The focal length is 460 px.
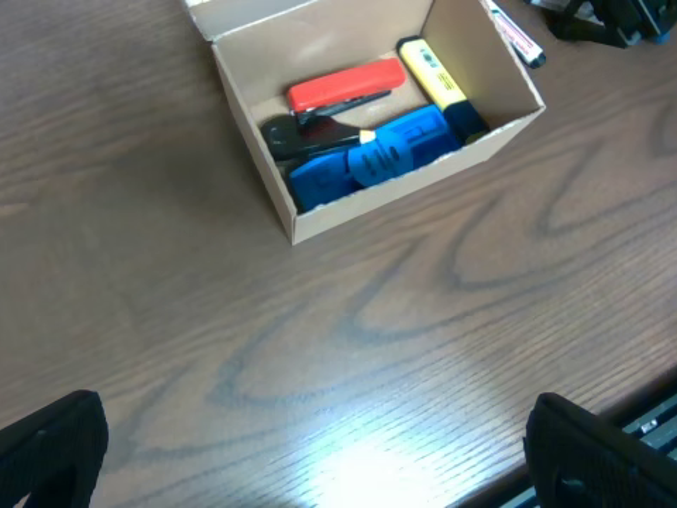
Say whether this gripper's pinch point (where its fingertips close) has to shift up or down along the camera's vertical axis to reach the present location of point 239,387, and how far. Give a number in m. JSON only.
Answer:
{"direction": "down", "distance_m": 0.073}

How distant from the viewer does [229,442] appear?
35.4cm

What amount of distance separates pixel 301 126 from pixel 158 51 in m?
0.154

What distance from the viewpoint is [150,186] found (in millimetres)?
382

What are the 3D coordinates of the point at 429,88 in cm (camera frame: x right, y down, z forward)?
(7.7, -14.2, 39.7)

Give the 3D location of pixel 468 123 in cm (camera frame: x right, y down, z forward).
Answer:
(10.7, -10.8, 38.5)

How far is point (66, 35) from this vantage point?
398 mm

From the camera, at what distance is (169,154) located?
38.9 centimetres

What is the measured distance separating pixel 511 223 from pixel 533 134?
8.8 centimetres

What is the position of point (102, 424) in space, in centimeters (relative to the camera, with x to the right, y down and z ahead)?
(-5.0, 3.6, 9.4)

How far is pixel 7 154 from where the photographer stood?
37.4cm

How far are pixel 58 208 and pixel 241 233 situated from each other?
0.512 ft

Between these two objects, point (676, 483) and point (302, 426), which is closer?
point (676, 483)

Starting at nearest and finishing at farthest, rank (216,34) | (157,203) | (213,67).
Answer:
(216,34)
(157,203)
(213,67)

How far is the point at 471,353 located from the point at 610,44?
0.287 meters

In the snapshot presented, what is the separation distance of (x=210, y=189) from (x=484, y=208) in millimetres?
238

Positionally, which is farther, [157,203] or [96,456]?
[157,203]

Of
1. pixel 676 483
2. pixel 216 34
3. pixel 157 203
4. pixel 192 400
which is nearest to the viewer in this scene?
pixel 676 483

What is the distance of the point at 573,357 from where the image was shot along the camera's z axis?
39.3 centimetres

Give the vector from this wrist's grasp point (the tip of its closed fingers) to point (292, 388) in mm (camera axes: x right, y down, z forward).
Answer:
(-31, 74, 271)

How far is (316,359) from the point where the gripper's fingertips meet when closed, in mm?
282

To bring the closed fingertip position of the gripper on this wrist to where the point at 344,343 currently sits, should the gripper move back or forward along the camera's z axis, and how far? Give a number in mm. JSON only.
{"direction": "forward", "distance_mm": 281}

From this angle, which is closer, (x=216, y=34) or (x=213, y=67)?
(x=216, y=34)

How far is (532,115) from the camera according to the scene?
1.049 ft

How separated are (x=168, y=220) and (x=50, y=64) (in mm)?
183

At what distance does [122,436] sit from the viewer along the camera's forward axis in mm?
346

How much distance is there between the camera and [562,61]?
0.442 meters
